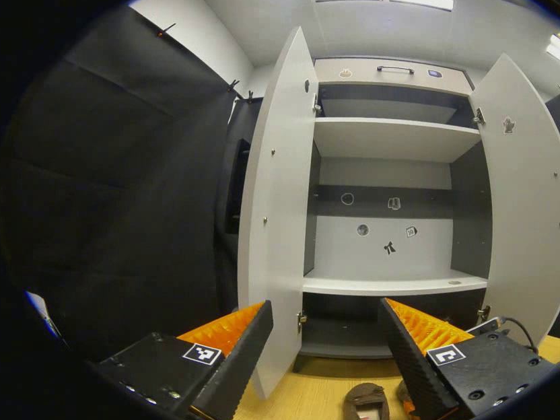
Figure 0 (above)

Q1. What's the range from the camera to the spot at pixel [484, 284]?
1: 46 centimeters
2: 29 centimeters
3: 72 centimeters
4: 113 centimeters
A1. 2

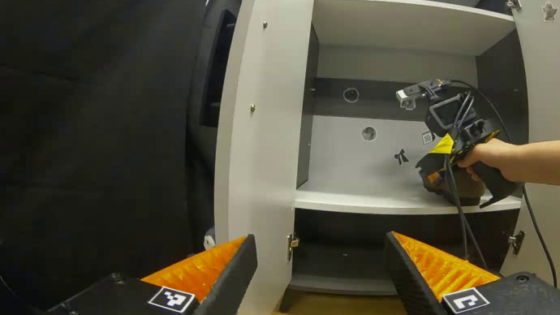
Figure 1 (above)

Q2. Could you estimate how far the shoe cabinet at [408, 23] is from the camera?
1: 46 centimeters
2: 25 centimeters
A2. 1

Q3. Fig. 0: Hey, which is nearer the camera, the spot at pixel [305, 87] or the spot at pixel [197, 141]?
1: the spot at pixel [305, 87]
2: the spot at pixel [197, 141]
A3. 1

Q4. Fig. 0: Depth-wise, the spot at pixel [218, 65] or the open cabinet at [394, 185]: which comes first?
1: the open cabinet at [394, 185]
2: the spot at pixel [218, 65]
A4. 1

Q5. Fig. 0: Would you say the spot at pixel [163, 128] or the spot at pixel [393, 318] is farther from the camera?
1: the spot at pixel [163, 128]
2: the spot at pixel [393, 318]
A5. 1

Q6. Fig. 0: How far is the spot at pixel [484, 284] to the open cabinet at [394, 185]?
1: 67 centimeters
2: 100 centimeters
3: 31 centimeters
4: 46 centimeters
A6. 4

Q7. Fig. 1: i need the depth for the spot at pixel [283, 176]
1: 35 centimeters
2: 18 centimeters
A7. 1

